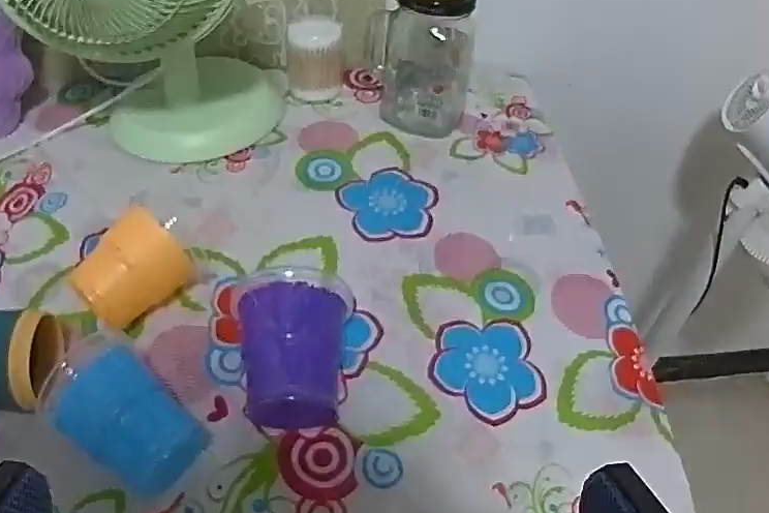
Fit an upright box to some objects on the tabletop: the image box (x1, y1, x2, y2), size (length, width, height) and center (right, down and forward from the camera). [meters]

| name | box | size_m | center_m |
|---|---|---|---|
| blue plastic cup | [42, 335, 210, 499] | [0.085, 0.058, 0.069] | [-0.143, 0.101, 0.330] |
| purple plastic cup | [237, 269, 353, 430] | [0.076, 0.065, 0.069] | [-0.054, 0.064, 0.375] |
| orange cup | [68, 205, 192, 330] | [0.073, 0.049, 0.068] | [-0.173, 0.016, 0.411] |

